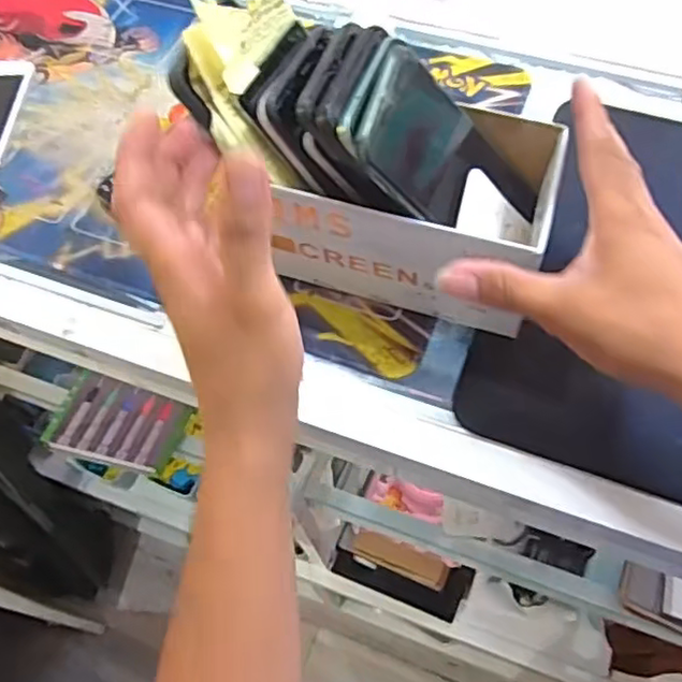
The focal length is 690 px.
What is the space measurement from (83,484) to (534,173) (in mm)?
1017

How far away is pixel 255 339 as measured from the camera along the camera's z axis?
305mm

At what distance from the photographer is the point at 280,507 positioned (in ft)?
1.10

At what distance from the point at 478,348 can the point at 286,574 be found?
18.2 cm

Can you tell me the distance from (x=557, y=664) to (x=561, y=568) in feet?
1.06

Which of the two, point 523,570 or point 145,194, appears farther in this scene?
point 523,570

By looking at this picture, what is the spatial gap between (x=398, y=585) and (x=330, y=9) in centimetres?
83.9

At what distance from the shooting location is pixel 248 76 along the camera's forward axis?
0.37 metres

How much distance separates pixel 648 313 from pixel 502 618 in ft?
2.83

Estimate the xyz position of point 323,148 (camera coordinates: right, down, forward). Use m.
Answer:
(-0.009, -0.103, 0.366)

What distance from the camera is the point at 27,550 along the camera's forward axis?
3.755ft

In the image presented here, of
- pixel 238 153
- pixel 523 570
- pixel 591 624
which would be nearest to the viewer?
pixel 238 153

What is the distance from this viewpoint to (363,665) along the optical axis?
128.7 centimetres

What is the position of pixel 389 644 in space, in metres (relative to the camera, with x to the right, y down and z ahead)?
(0.092, 0.557, 1.286)

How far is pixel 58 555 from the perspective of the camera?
46.58 inches

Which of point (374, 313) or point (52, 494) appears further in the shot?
point (52, 494)

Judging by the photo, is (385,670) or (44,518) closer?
(44,518)

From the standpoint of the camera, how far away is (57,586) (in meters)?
1.22

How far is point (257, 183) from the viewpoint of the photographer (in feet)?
0.95

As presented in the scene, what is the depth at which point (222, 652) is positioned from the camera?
31.8 centimetres

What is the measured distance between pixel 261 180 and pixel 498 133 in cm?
18.4

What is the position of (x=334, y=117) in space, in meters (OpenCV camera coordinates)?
(-0.003, -0.113, 0.345)

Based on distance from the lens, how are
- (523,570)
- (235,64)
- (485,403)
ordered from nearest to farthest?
(235,64) < (485,403) < (523,570)
